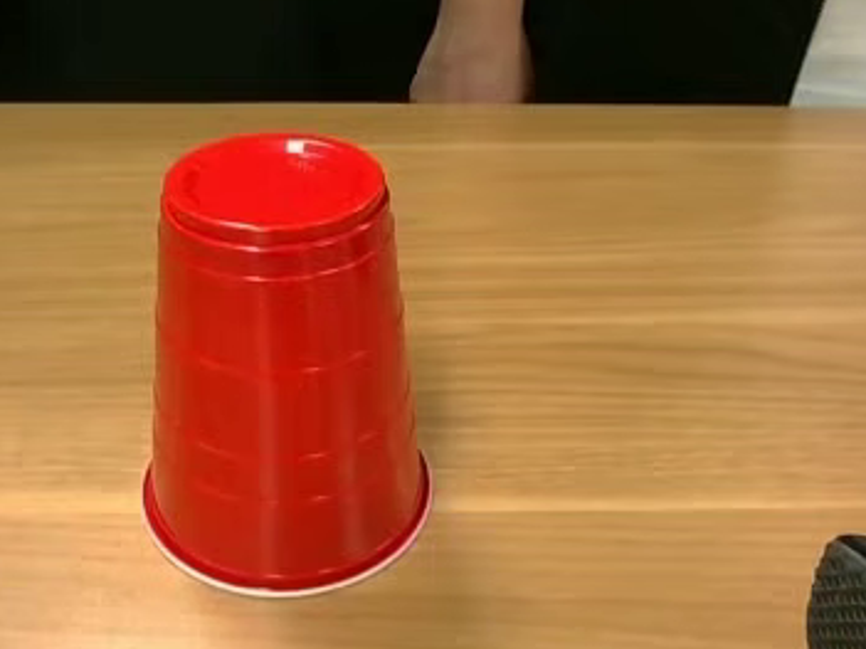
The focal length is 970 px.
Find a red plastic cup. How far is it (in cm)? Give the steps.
Location: (284, 479)
Endpoints: (287, 136), (287, 593)
Apparent size = 593 - 136 = 457 px
Physical size ≈ 13.5 cm
Depth = focal length * physical size / apparent size = 970 * 13.5 / 457 = 28.7 cm
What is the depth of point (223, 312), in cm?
25.1
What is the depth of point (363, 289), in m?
0.259
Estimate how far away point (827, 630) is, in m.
0.080
